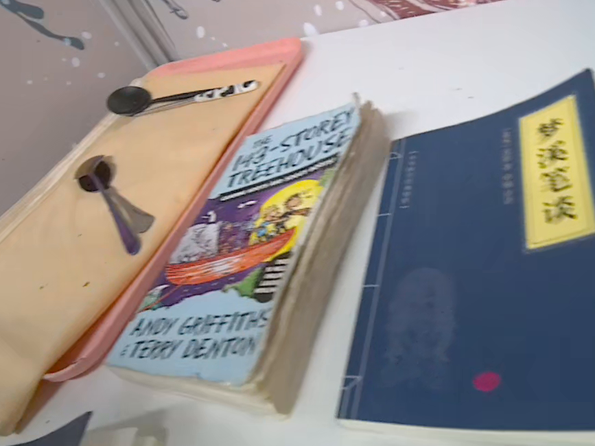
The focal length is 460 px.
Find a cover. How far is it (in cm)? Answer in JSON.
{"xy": [198, 328], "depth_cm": 24.0}
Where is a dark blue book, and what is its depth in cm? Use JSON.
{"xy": [504, 342], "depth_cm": 18.5}
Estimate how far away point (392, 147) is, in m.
0.298
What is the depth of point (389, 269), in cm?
23.5
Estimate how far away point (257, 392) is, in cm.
20.3
